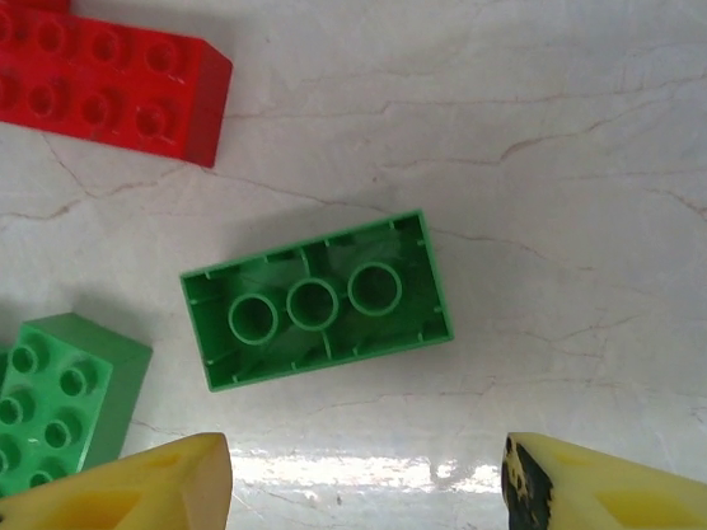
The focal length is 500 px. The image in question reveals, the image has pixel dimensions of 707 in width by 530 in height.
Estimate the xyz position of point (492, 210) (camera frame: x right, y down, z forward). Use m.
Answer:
(0.038, -0.015, 0.135)

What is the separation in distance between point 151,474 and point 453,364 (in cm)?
8.7

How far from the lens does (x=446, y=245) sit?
13.7 centimetres

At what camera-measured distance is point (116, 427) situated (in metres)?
0.151

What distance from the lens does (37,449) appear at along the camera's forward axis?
14.2cm

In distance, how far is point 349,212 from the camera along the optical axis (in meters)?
0.142

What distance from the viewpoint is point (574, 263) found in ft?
0.431

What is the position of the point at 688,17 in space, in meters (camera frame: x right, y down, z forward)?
(0.084, -0.062, 0.123)

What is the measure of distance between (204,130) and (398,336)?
77mm

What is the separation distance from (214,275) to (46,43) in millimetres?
77

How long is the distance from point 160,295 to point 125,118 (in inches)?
2.08

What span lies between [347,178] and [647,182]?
7.9 cm

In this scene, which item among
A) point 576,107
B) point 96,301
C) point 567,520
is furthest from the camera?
point 96,301

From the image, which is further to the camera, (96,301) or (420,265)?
(96,301)

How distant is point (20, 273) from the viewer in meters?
0.163

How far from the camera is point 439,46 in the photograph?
135mm

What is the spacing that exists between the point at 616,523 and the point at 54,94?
0.499ft

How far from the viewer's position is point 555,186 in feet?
0.431

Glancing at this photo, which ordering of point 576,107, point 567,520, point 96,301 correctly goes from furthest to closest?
point 96,301
point 576,107
point 567,520

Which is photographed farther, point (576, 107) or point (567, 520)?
point (576, 107)

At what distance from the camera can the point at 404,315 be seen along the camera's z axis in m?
0.137

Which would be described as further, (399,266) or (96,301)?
(96,301)

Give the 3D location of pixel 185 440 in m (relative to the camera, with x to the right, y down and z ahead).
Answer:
(-0.029, 0.030, 0.086)
